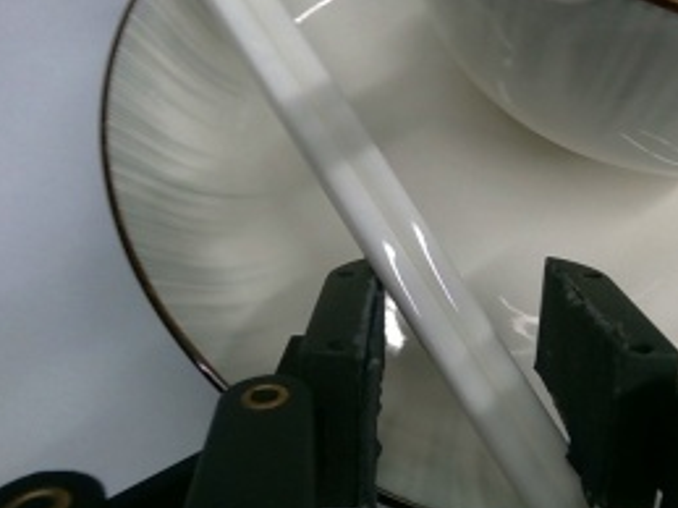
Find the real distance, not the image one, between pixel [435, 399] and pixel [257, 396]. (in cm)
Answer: 4.3 centimetres
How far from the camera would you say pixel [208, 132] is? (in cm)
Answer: 13.7 centimetres
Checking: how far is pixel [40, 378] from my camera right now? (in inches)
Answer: 5.1 inches
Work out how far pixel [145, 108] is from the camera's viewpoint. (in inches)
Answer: 4.9 inches
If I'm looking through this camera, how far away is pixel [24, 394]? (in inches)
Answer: 5.1 inches
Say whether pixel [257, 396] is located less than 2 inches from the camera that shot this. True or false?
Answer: False
